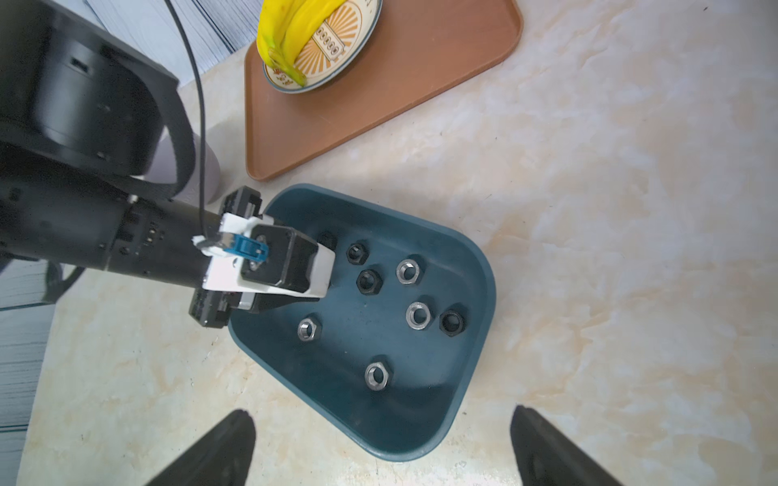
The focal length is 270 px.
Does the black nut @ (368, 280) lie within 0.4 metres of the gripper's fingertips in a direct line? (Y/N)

Y

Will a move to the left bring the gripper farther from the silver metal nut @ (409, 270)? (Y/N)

Y

